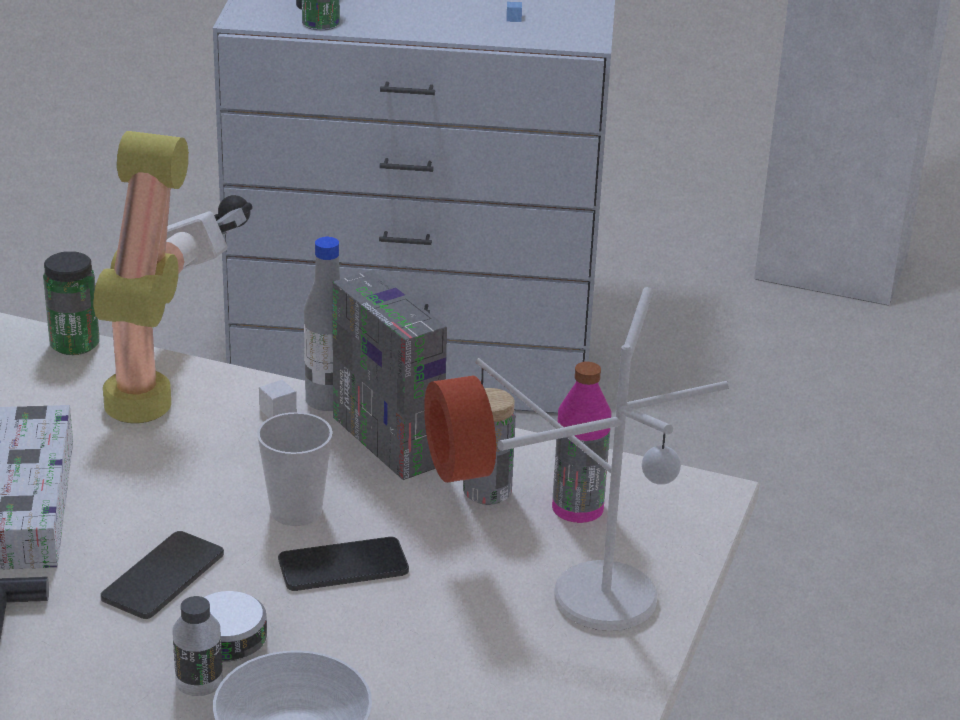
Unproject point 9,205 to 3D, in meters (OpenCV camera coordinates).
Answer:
(-1.195, -0.392, 4.923)

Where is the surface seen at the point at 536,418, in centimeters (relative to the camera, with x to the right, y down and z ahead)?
(12.1, 12.6, 415.9)

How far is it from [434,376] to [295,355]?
1.849 meters

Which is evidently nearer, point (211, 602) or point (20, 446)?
point (211, 602)

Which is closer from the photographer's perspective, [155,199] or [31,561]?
[31,561]

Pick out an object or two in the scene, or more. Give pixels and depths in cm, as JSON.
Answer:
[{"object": "bottle", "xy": [197, 648], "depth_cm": 199.8}, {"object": "phone", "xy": [162, 574], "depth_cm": 219.1}]

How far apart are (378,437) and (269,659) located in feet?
1.470

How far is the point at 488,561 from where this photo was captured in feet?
7.368

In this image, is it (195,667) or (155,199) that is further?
(155,199)

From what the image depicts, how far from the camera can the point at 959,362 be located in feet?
14.492

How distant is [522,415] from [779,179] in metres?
0.911

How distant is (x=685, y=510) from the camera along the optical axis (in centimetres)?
234.5

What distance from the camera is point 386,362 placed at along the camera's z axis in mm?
2328

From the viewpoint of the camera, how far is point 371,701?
196.3cm

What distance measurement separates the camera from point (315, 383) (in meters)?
2.489

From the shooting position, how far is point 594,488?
2.295 meters

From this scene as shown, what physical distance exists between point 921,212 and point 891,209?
591 millimetres

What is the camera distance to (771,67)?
586.0 centimetres
